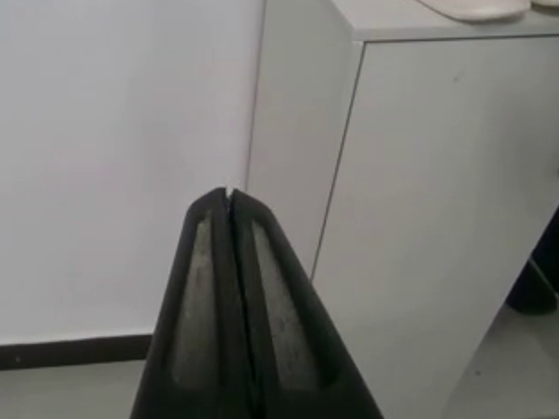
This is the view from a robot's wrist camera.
From the surface at column 0, row 366, how far is the surface at column 52, row 140 (inches)? Round it.
19 inches

Report the depth value at the surface at column 88, row 42. Use inches. Round it.
28 inches

I want to know how far the surface at column 0, row 366 is from the camera. Use inches. Round it.
39 inches

What's the camera depth reading for the surface at column 52, row 140 (inches)? Round it.
31 inches

what is distance of the surface at column 233, row 49 to the camera
Use inches. Round it.
30 inches

Depth-wise, which is further back, the surface at column 330, row 79 or the surface at column 463, row 298?
the surface at column 463, row 298

Let me know the depth of the surface at column 452, row 106. Use inches. Round it.
21 inches

